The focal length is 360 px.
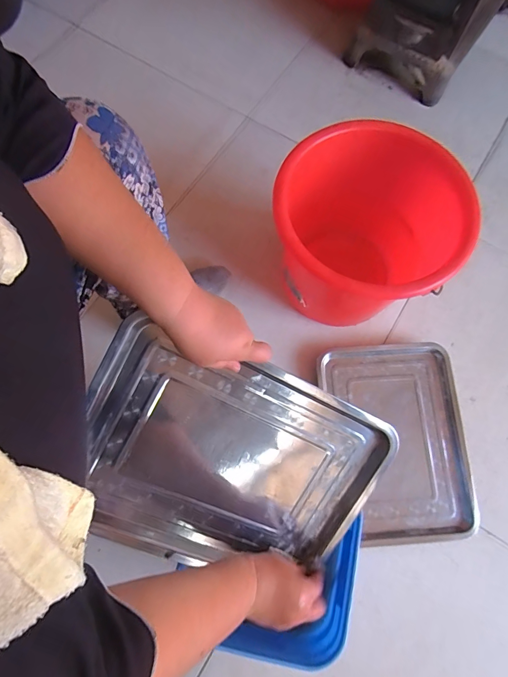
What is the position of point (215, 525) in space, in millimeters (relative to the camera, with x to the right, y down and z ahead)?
(-52, 253, 493)

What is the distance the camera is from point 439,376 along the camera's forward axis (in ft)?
2.574

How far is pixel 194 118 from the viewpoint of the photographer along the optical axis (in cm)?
102.6

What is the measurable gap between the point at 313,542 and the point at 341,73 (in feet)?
3.865

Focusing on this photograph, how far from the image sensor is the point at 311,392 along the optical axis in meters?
0.456

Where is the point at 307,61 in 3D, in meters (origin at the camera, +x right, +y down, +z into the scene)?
(0.156, -0.808, 1.061)

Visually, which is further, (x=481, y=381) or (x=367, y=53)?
(x=367, y=53)

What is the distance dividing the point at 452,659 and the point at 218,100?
4.481ft

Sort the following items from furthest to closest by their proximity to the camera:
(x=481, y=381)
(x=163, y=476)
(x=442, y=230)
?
(x=481, y=381) → (x=442, y=230) → (x=163, y=476)

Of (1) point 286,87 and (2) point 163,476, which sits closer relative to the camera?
(2) point 163,476

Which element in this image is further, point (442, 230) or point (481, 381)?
point (481, 381)

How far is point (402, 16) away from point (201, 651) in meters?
1.300

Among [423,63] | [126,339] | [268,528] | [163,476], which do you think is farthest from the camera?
[423,63]

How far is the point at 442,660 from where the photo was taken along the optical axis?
2.177 ft

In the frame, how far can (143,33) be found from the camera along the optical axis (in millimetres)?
1033

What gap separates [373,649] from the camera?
663 millimetres

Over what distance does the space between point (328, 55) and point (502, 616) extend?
140.6 centimetres

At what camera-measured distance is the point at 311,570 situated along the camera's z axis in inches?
19.85

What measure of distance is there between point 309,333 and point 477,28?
85.3cm

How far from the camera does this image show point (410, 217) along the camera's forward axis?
713 mm

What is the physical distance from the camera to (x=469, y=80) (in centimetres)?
101.1

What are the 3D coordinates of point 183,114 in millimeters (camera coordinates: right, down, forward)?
(-201, -638, 1034)

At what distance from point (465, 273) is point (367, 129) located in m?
0.439
